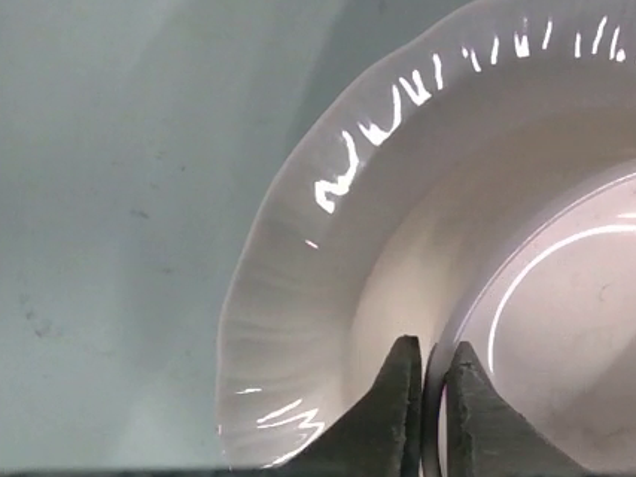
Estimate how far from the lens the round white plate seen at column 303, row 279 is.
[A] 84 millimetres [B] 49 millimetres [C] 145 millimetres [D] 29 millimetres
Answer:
C
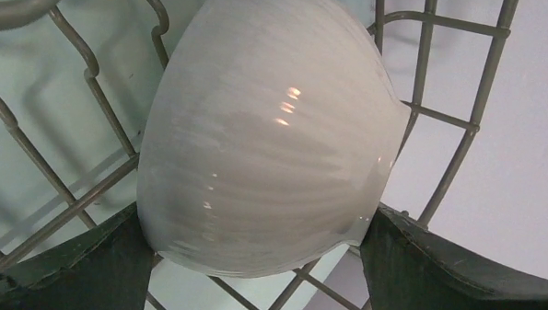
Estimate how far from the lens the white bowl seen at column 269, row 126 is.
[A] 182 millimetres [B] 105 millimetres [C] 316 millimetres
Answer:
B
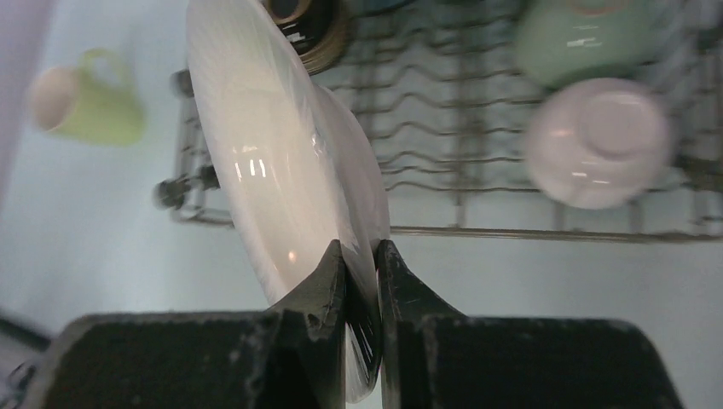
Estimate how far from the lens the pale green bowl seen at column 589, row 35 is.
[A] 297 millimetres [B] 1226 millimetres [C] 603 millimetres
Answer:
A
